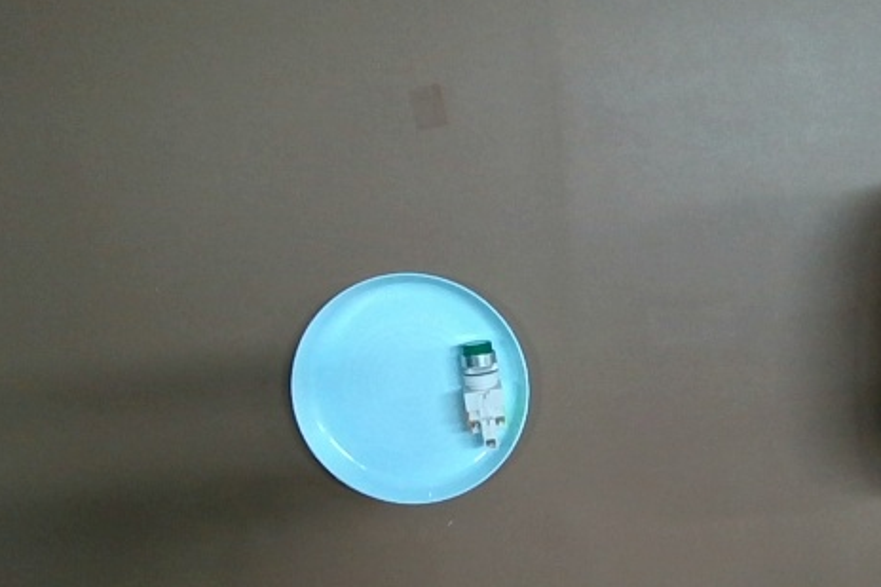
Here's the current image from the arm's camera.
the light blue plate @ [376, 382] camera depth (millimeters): 585
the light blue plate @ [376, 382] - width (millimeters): 186
